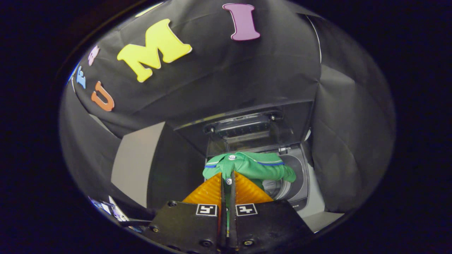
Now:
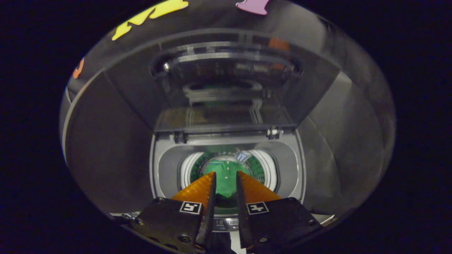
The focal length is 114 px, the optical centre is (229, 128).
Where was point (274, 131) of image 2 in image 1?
[282, 149]
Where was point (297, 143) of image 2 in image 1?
[302, 154]
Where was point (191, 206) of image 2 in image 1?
on the gripper
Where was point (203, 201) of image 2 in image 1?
on the gripper
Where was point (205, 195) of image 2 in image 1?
on the gripper
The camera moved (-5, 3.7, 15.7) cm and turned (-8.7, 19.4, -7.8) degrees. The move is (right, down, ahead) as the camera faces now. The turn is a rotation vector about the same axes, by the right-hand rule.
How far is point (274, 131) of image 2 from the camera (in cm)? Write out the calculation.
In image 1: (282, 149)
Lens distortion: too large to triangulate
Depth by eye ≈ 22.8 cm
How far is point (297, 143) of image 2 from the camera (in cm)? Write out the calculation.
In image 1: (302, 154)
Lens distortion: too large to triangulate
Depth by eye ≈ 22.4 cm
